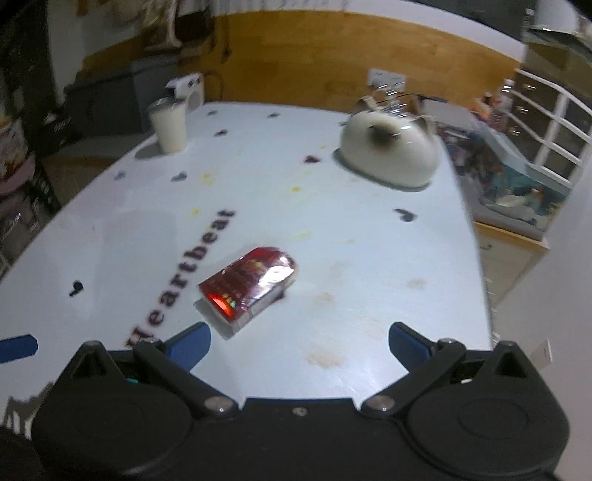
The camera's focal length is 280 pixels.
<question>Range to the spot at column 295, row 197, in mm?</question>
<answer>about 389 mm</answer>
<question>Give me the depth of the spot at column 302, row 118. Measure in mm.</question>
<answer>about 626 mm</answer>
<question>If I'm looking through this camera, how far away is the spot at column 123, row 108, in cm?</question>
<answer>about 102.5 cm</answer>
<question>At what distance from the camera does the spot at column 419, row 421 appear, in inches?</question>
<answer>about 1.8 in</answer>
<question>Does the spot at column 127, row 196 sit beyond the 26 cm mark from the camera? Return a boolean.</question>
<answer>true</answer>
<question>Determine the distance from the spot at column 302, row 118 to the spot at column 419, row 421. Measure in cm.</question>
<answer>about 69.1 cm</answer>
